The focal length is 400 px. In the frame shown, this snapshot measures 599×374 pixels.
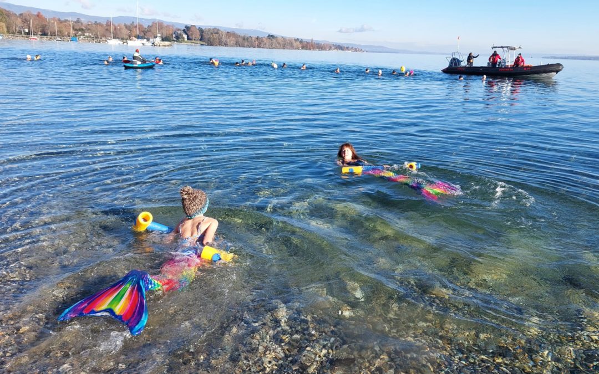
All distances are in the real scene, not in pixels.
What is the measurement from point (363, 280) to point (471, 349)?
1611 mm

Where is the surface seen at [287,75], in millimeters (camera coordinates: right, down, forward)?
(-1258, -11293, 40531)

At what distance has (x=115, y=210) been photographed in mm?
7418

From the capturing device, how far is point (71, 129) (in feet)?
42.8

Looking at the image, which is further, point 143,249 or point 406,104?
point 406,104

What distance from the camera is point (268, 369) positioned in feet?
12.8

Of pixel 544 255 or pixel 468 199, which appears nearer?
pixel 544 255

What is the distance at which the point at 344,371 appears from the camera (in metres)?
3.92

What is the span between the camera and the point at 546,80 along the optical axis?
36.5m

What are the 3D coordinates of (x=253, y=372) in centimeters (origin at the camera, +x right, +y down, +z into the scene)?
(-45, 179, 388)

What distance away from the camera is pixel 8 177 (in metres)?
8.57

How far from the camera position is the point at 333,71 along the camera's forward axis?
4775cm

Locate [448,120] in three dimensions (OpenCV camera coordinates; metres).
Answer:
(6.61, -2.94, 17.78)

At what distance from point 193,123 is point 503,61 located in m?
35.3

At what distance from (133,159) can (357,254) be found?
22.5 ft

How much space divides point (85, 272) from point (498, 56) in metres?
43.2

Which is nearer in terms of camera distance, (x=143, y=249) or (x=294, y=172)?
(x=143, y=249)

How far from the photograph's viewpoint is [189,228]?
6.23 m

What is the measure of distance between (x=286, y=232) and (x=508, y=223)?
4.01 meters

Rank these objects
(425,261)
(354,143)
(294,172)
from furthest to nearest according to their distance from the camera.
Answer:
(354,143) > (294,172) > (425,261)

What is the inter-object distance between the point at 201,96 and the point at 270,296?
63.6ft

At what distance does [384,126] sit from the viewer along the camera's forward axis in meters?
16.2

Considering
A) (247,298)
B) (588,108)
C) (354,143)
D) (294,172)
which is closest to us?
(247,298)
